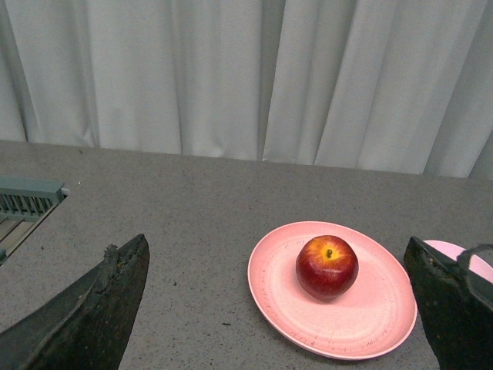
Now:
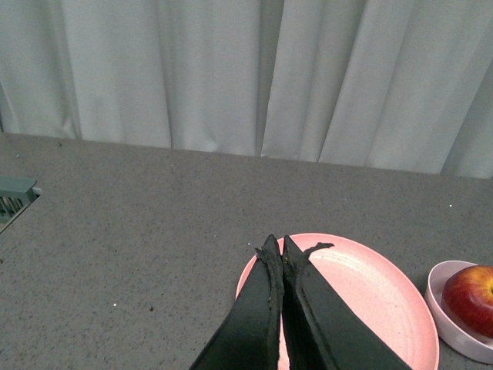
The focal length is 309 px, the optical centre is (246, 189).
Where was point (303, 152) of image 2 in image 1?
[300, 156]
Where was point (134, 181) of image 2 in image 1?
[150, 182]
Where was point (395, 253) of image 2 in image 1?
[382, 239]
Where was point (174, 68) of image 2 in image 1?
[185, 83]
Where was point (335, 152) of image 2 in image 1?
[329, 155]
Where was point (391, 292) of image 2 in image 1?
[378, 268]
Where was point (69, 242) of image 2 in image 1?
[99, 232]
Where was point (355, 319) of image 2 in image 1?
on the gripper
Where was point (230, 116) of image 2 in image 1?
[235, 124]
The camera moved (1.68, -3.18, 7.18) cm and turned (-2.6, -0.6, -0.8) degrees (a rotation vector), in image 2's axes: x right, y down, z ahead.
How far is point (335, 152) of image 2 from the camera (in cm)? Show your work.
Match in image 1: (329, 155)
Lens distortion: small
Without the rotation = (329, 155) rotated by (2.6, 0.6, 0.8) degrees = (334, 142)
Parallax in y = 142 - 152 = -10 px
Pixels from centre = 142 - 189 = -47 px
Depth = (focal length · move down - pixels from centre · move ahead) / parallax = (309 · (-3.18) - (-47) · 7.18) / (-10) = (-982.62 - (-337.46)) / (-10) = -645.16 / (-10) = 64.5 cm
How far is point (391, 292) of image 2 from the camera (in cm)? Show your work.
Match in image 1: (378, 268)
Lens distortion: small
Without the rotation = (378, 268) rotated by (2.6, 0.6, 0.8) degrees = (379, 255)
Parallax in y = 255 - 292 = -37 px
Pixels from centre = 255 - 189 = 66 px
Depth = (focal length · move down - pixels from centre · move ahead) / parallax = (309 · (-3.18) - 66 · 7.18) / (-37) = (-982.62 - 473.88) / (-37) = -1456.5 / (-37) = 39.4 cm
